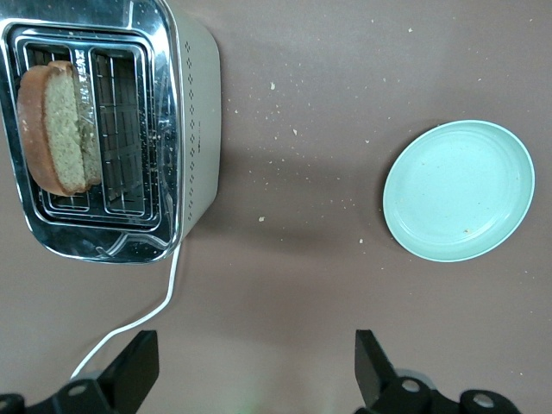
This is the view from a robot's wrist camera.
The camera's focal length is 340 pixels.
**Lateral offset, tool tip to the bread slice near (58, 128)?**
0.156 metres left

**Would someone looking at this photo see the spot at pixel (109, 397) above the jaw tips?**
no

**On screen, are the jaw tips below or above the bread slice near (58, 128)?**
below

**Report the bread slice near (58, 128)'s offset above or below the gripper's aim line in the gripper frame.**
0.116 metres up

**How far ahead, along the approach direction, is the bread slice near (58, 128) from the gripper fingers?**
0.096 metres

